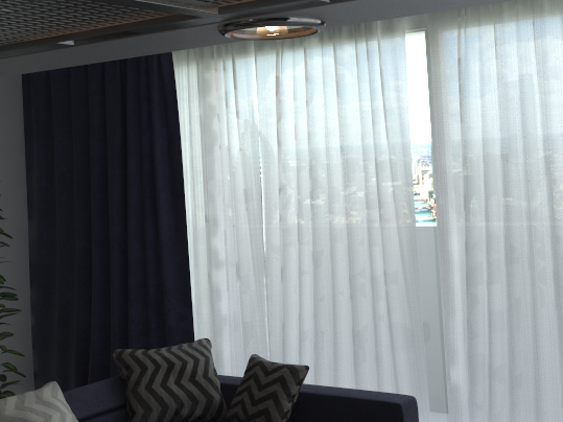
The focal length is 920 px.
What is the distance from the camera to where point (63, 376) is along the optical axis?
7.14m

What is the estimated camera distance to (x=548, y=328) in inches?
196

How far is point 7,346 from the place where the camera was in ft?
23.4

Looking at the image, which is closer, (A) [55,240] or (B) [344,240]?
(B) [344,240]

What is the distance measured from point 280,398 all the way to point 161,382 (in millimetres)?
690

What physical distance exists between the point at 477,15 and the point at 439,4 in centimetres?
483

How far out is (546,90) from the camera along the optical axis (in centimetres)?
480

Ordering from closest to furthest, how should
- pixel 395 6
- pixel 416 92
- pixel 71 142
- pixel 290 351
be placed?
pixel 395 6 → pixel 416 92 → pixel 290 351 → pixel 71 142

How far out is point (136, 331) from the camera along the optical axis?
6.63 metres

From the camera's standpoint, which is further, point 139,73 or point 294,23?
point 139,73

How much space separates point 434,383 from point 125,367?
178 cm

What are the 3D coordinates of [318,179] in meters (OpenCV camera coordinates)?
(0.23, -0.20, 5.77)

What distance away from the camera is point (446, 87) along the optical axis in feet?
16.9

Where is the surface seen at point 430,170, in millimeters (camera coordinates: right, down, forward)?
(883, -238, 5444)

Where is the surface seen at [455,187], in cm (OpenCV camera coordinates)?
(99, -13, 521)

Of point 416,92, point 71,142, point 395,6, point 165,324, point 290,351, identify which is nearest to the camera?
point 395,6

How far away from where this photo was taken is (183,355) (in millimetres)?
5399

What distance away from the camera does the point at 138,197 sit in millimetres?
6574

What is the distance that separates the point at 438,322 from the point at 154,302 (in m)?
2.09

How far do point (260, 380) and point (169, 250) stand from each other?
5.07 feet

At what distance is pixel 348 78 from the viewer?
221 inches

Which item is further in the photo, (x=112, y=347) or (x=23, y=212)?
(x=23, y=212)

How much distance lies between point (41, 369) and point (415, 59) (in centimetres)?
382
